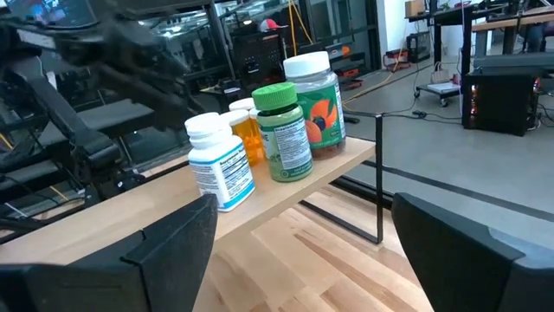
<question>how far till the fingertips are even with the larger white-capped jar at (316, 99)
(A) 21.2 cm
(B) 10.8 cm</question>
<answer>(A) 21.2 cm</answer>
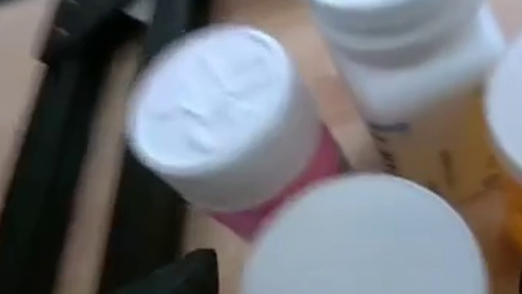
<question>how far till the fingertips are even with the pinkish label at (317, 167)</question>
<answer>0.8 cm</answer>
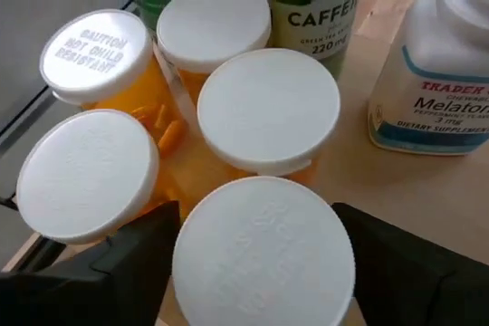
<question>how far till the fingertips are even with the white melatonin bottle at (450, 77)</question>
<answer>0.7 cm</answer>
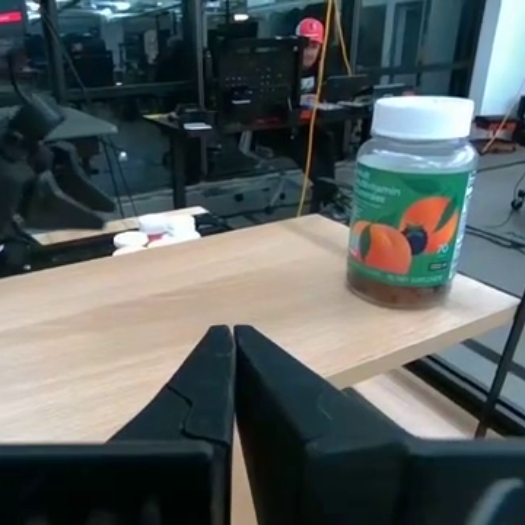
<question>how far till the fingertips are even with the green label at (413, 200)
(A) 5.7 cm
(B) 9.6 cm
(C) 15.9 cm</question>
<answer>(C) 15.9 cm</answer>
